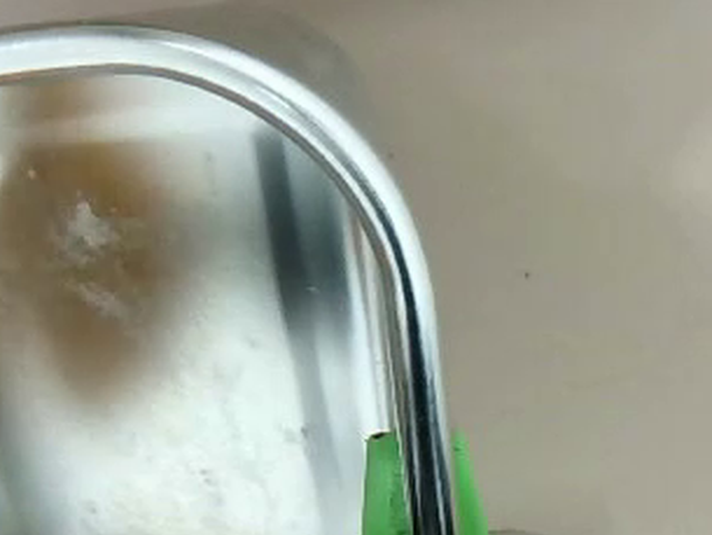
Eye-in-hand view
Comparing how far the surface at (x=633, y=183) and the surface at (x=591, y=447) are from the camera, the nearer is the surface at (x=633, y=183).
Of the surface at (x=505, y=52) and the surface at (x=87, y=272), the one in front from the camera's view is the surface at (x=505, y=52).
Looking through the camera, the surface at (x=288, y=412) is about 22.8 centimetres away.
Relative to the camera, the surface at (x=652, y=248) sits at a depth of 19.9 centimetres.
The camera depth at the surface at (x=531, y=167) is 19.3 centimetres.
The vector from the surface at (x=591, y=447) to the surface at (x=288, y=412) has a length of 8.5 centimetres.
The actual distance between the surface at (x=652, y=248) and the surface at (x=87, y=272) is close to 14.3 centimetres.
